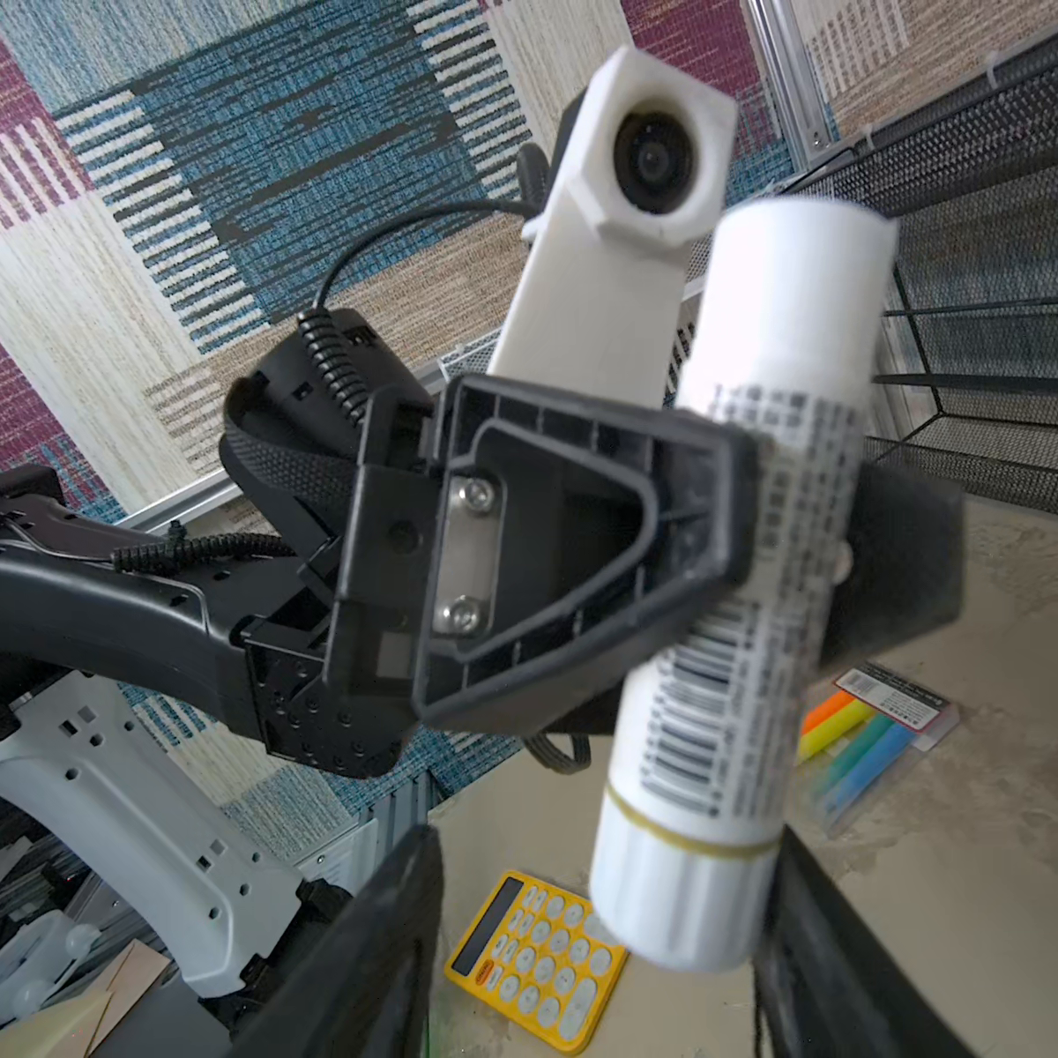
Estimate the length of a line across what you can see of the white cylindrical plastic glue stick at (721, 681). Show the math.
Actual size: about 9.0 cm
Opposite edges: (669, 967), (811, 198)
Size in the image = sqrt((811 - 669)^2 + (967 - 198)^2) = 782 px
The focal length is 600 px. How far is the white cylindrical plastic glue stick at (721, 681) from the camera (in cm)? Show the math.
Distance from the camera = focal length * actual size / size in the image = 600 * 9.0 / 782 = 6.9 cm
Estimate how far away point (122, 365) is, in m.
0.57
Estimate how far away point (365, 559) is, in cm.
12.2
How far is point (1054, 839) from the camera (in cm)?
35.7
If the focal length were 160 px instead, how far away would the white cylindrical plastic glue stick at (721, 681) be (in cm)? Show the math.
Distance from the camera = focal length * actual size / size in the image = 160 * 9.0 / 782 = 1.8 cm
